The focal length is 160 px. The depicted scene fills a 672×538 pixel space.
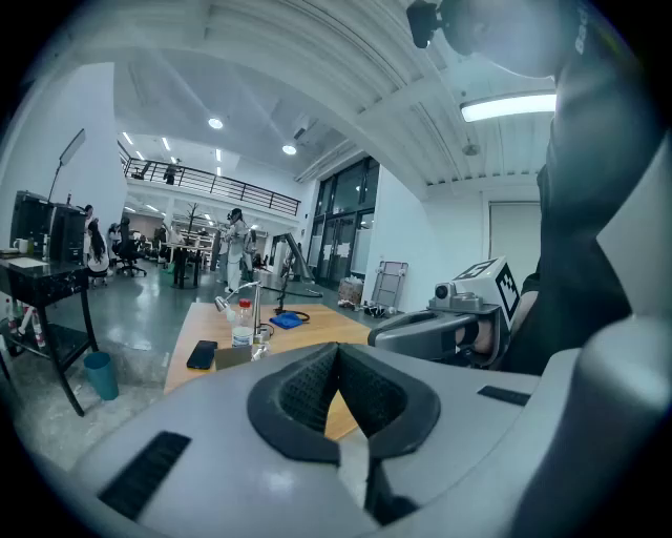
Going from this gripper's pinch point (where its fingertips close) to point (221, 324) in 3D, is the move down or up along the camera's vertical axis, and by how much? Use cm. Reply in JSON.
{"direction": "down", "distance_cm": 22.3}

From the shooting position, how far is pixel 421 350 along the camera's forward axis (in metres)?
0.124

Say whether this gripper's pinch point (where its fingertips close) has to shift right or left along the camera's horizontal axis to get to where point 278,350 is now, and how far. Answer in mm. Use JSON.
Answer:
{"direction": "left", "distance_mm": 241}

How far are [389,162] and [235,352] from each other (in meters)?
2.618

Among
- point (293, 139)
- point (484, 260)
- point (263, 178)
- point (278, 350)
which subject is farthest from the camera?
point (263, 178)

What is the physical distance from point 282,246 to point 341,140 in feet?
13.889

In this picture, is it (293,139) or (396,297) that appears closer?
(396,297)

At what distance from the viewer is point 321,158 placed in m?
5.010

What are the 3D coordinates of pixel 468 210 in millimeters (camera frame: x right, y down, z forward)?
(2333, -1012, 2226)

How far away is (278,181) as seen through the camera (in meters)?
5.824

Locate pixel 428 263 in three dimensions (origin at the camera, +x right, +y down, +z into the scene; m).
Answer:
(1.731, -0.089, 2.721)

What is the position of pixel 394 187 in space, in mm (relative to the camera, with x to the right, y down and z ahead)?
(1401, -1951, 3476)

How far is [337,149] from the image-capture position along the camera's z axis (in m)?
4.490

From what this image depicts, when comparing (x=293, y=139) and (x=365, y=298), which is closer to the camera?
(x=365, y=298)

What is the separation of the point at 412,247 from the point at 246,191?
5.945 metres

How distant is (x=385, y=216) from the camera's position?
3573mm

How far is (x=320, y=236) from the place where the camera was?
232.71 inches

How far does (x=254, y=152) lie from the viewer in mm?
4774

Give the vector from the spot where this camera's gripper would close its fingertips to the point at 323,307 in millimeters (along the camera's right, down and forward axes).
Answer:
(-118, 294, 1256)

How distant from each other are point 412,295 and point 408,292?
8.8cm

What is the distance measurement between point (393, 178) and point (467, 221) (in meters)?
2.100

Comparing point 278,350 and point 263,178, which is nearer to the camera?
point 278,350

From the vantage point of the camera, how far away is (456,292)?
0.180 meters

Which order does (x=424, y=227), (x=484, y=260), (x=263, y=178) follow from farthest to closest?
(x=263, y=178) → (x=424, y=227) → (x=484, y=260)

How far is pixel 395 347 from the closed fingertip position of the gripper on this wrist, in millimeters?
51

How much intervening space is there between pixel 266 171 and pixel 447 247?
6.632 meters

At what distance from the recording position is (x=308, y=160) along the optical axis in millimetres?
5523
